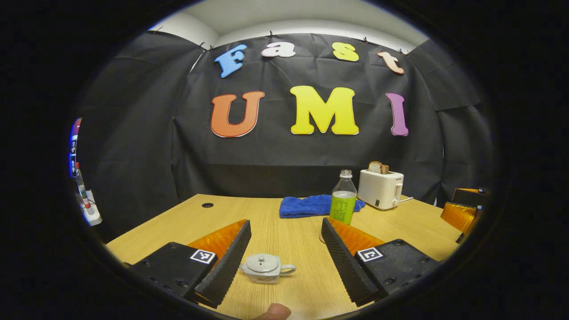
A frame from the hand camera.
Check whether the spot at pixel column 198, row 214 lies at a greater depth than the spot at pixel column 292, row 145. Reply YES or NO. NO.
If I'm looking through this camera, how far away is the spot at pixel column 192, row 192 (cm)? 67.2 centimetres.
Please give distance of the spot at pixel column 198, row 214 from the spot at pixel column 292, row 145. In cm, please. 51.6 centimetres.
